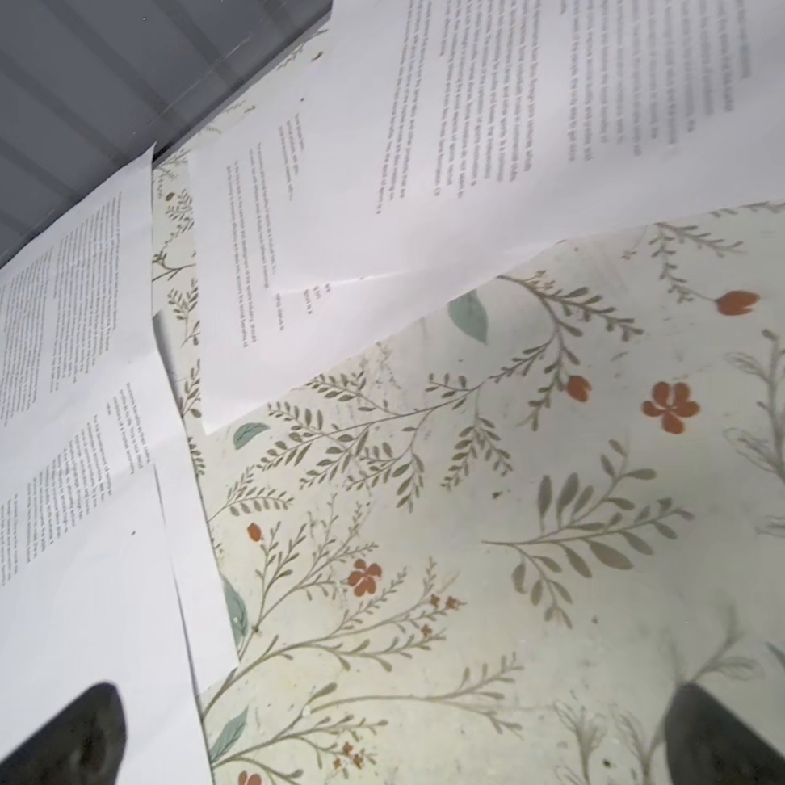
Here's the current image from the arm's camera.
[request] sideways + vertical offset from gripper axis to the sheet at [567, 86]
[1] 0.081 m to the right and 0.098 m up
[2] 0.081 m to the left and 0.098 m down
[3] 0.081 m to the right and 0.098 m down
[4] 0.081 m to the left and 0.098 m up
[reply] [1]
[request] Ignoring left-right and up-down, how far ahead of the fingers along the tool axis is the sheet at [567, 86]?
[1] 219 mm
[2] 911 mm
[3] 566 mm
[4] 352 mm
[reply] [1]
